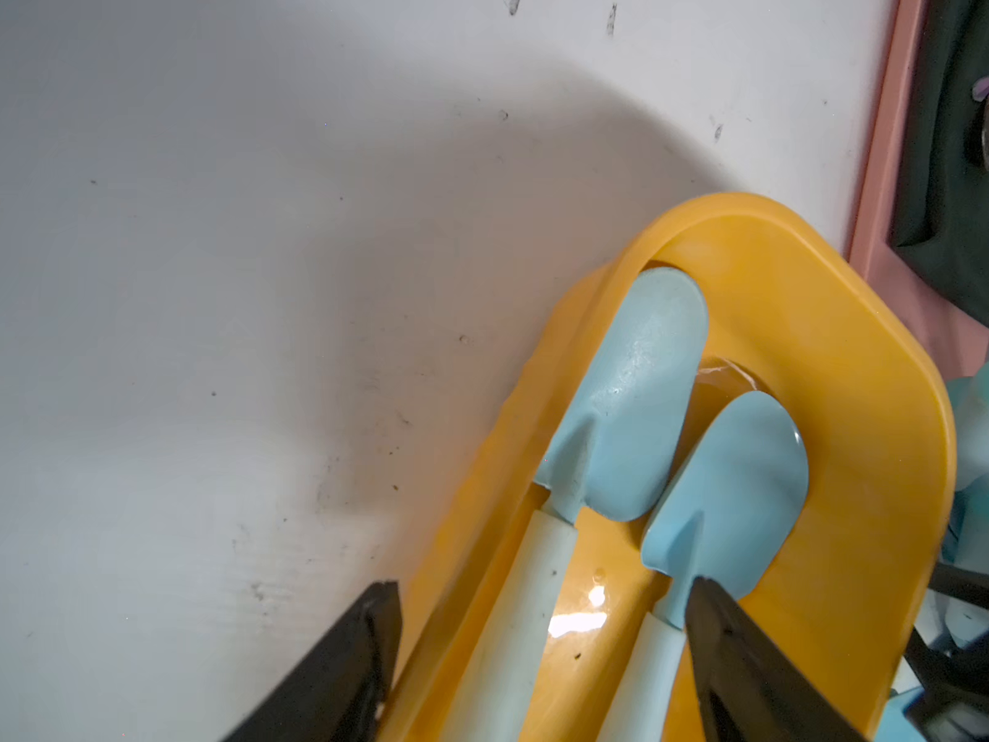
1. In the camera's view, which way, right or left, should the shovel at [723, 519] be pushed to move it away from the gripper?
Right
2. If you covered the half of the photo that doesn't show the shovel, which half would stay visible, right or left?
Right
